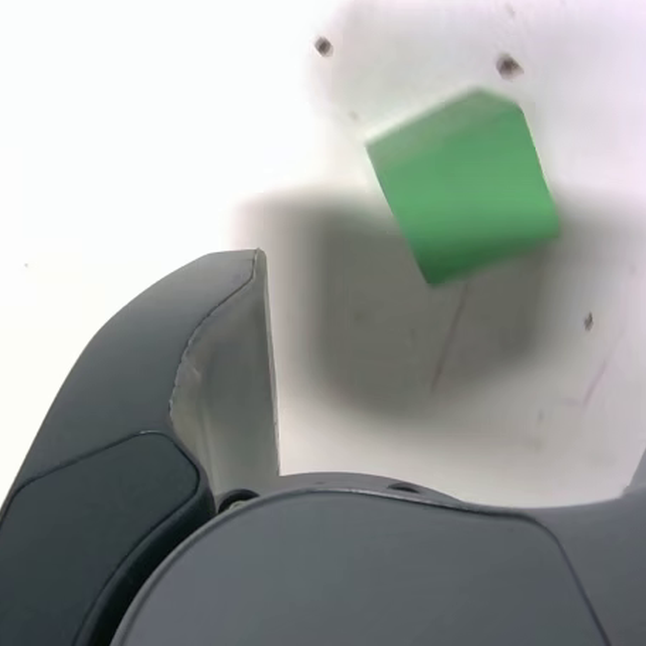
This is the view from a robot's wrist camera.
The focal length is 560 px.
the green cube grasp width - 4.0 cm
